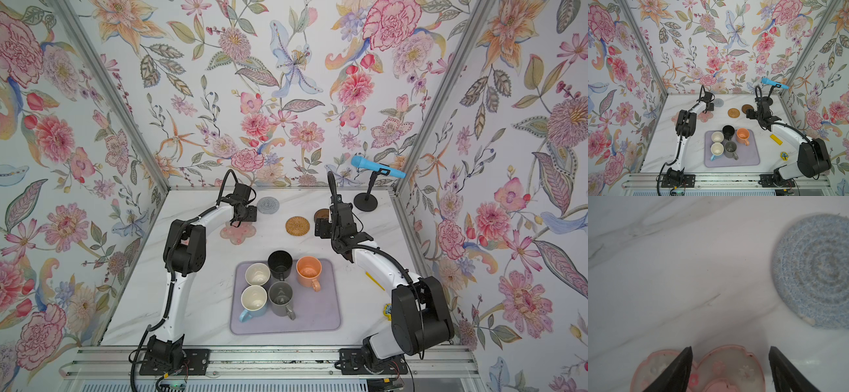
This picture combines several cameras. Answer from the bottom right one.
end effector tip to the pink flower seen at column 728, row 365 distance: 14 millimetres
